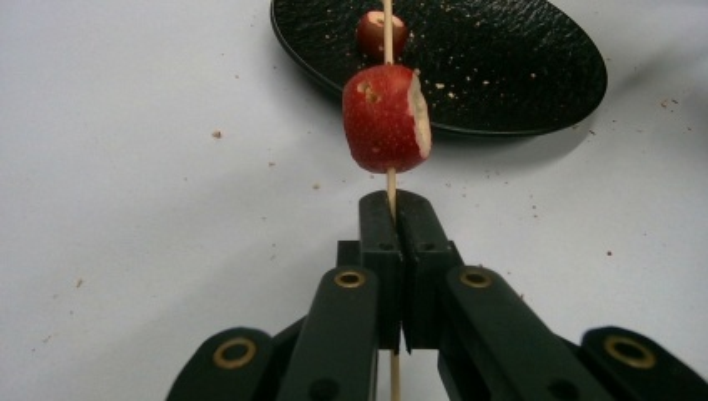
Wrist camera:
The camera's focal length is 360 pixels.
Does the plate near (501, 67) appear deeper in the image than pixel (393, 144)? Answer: yes
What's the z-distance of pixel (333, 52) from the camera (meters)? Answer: Around 0.205 meters.
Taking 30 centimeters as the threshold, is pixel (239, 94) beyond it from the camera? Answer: no
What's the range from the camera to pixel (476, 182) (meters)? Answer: Looks like 0.178 meters.
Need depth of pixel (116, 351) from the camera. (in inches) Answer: Around 4.5 inches.
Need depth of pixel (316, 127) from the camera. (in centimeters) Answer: The camera is 18.7 centimeters from pixel (316, 127).
